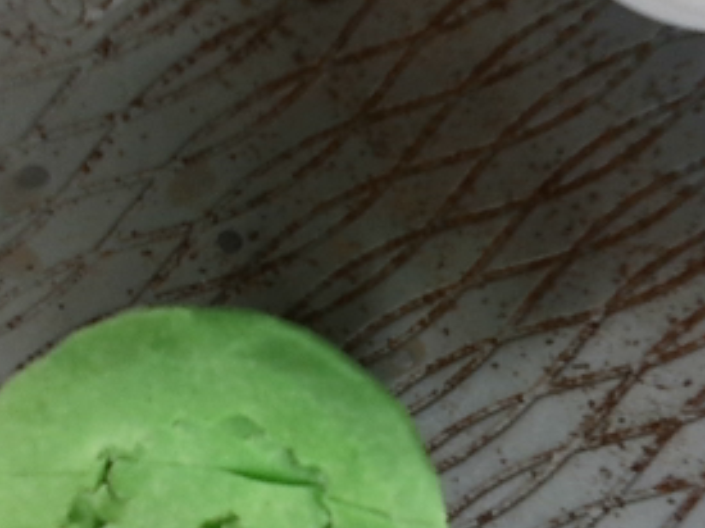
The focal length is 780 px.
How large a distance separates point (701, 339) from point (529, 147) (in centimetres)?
3.9

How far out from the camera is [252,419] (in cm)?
8.4

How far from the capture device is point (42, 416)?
0.08 metres

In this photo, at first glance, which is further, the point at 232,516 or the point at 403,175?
the point at 403,175

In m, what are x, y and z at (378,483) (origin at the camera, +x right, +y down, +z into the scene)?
(0.003, 0.023, 0.081)

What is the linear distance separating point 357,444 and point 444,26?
0.218ft

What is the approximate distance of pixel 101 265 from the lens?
121 mm

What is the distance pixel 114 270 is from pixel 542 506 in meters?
0.07

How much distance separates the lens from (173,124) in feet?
0.39

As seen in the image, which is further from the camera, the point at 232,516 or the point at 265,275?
the point at 265,275

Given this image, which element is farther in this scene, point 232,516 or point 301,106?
point 301,106

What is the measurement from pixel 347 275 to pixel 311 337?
0.04m

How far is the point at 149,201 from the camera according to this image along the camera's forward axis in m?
0.12

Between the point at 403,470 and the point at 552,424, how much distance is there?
4.7cm

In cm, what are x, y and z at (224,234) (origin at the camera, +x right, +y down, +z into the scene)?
(-2.0, -0.5, 12.0)

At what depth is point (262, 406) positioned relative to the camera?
83 mm

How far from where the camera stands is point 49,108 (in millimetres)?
120

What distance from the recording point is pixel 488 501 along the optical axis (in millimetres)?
121

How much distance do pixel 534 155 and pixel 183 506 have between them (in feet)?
0.23

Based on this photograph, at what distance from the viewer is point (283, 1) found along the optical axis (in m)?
0.12

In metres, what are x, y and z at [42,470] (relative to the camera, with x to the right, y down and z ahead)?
(-0.032, 0.021, 0.083)
